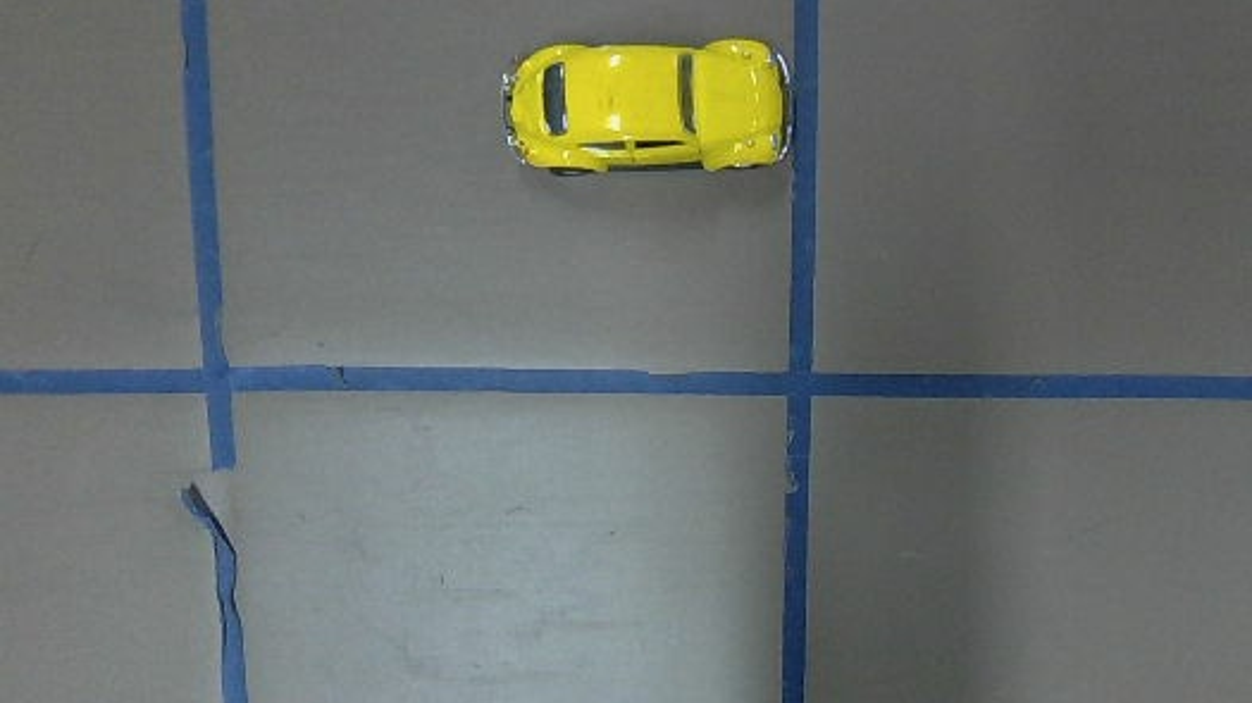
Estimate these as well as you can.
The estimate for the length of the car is 112 millimetres.
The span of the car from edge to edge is 44 millimetres.
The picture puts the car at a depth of 417 millimetres.
